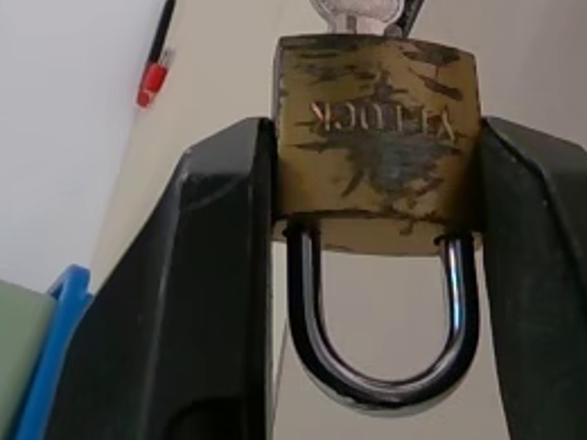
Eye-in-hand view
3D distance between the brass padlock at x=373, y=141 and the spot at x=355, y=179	0.005 m.
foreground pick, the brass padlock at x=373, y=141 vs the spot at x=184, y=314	The spot at x=184, y=314.
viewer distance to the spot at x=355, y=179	0.091 m.
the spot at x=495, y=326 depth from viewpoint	0.093 m.
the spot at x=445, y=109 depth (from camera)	0.096 m.
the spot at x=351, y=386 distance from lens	0.092 m.
